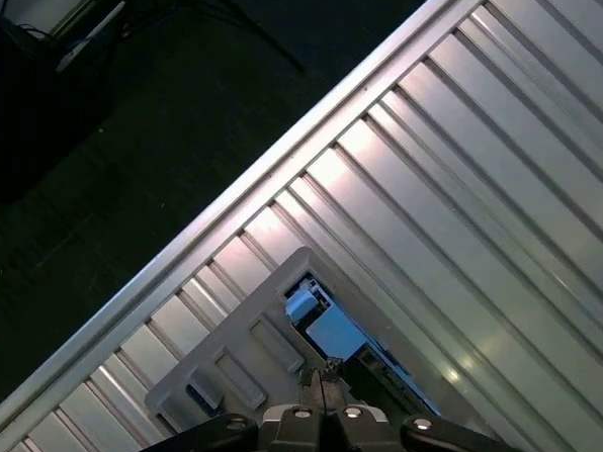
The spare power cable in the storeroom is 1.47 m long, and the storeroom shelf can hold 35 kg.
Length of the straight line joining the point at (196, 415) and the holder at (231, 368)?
0.051 m
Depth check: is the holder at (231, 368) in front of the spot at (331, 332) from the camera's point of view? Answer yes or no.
no
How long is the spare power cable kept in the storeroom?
1.47 m
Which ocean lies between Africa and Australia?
The Indian Ocean lies between Africa and Australia.
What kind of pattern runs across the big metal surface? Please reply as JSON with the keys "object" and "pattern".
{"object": "metal surface", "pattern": "parallel grooves"}
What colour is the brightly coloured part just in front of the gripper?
Light blue
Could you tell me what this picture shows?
A gripper reaches over a grey molded tray with a blue and dark part in it, resting on a grooved silver metal surface beside a dark floor.
